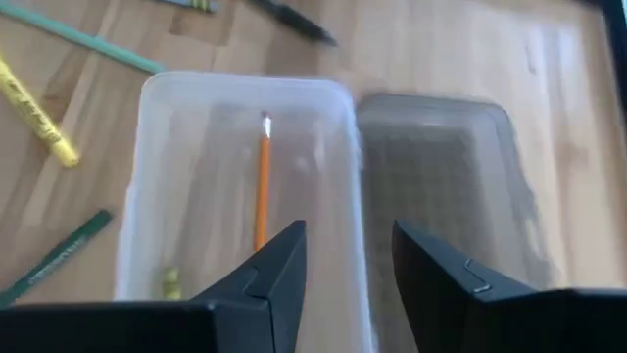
How far is the orange pencil in front of your fingers, counting only the gripper's forward direction?
(a) 10.9 cm
(b) 37.3 cm
(c) 69.1 cm
(d) 20.1 cm
(a) 10.9 cm

How far is the ribbed lid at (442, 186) in front of your fingers, counting only the gripper's forward direction?
(a) 1.4 cm
(b) 6.4 cm
(c) 3.0 cm
(d) 13.8 cm
(d) 13.8 cm

How far is the supply box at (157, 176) in front of your fingers, counting only the gripper's forward direction?
(a) 9.8 cm
(b) 19.3 cm
(c) 38.0 cm
(a) 9.8 cm

